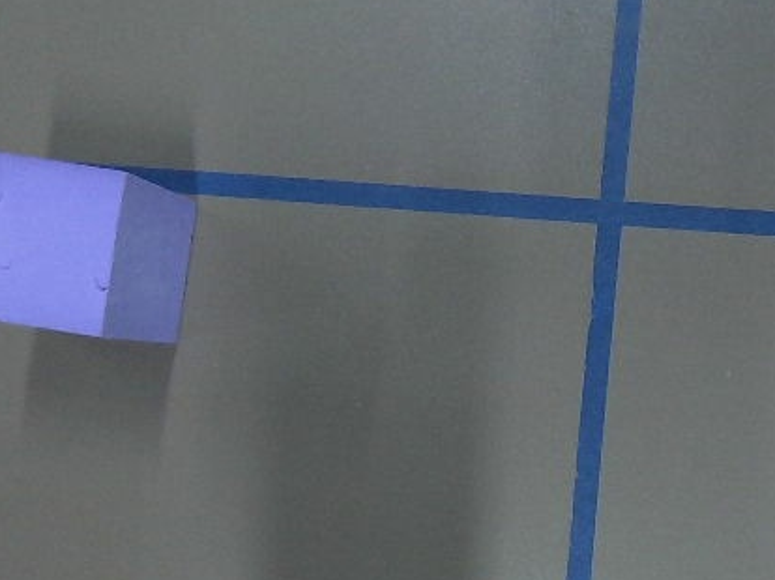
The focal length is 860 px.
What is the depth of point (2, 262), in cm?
30.8
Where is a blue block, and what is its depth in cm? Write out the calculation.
Pixel: (62, 246)
Edges: (58, 331), (83, 166)
Span in pixels = sqrt((83 - 58)^2 + (331 - 166)^2) = 167 px
Actual span: about 5.9 cm
Distance = focal length * actual span / span in pixels = 860 * 5.9 / 167 = 30.4 cm
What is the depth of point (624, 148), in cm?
35.5
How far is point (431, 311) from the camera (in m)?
0.358
